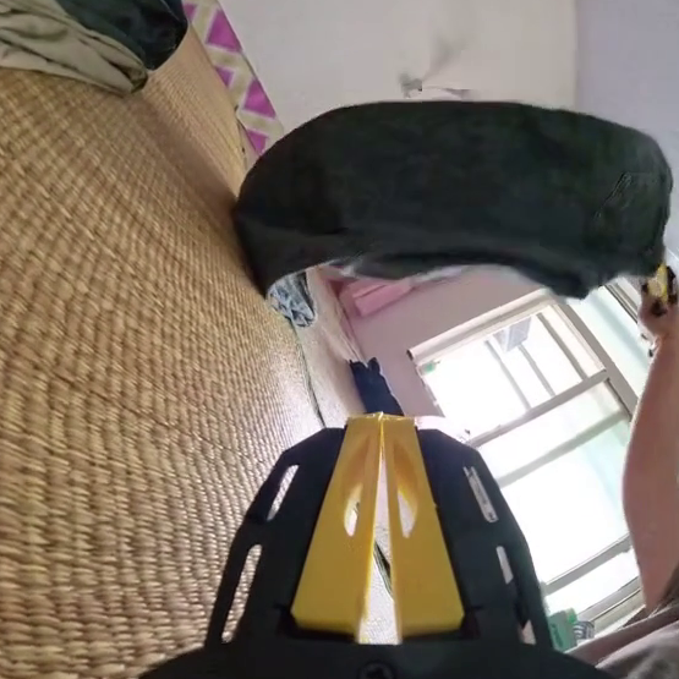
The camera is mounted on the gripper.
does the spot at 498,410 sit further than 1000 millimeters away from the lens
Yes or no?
yes
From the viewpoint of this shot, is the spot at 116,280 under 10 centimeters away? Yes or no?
no
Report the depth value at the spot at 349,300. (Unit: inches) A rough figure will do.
around 118 inches
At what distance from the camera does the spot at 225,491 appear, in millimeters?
around 180 millimeters
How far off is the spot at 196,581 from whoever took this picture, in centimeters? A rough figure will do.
around 12 centimeters
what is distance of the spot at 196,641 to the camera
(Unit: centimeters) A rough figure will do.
around 10 centimeters
